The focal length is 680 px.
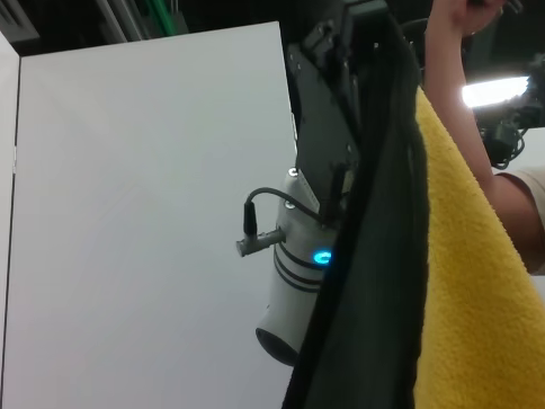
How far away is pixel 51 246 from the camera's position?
94.1cm

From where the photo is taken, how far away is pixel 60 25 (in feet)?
10.204

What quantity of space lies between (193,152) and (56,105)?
0.229 meters

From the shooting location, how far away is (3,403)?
850 mm

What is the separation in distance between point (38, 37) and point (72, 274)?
253.0 cm

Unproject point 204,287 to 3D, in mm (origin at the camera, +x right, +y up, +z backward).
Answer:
(-89, -110, -898)

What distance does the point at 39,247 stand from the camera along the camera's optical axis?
942 mm

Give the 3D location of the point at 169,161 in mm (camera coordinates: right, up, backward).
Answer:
(-147, 61, -983)

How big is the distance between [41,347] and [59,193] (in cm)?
22.1

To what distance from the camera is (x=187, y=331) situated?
2.869 feet

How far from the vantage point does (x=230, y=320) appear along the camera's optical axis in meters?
0.876

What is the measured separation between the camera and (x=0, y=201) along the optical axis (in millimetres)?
937

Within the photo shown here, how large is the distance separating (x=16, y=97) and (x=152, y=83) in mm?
205

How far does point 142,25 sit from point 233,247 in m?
2.461

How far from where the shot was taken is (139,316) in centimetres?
88.9

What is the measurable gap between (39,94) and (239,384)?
54.1cm

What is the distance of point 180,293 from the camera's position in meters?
0.898

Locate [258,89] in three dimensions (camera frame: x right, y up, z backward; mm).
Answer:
(-21, 170, -1017)
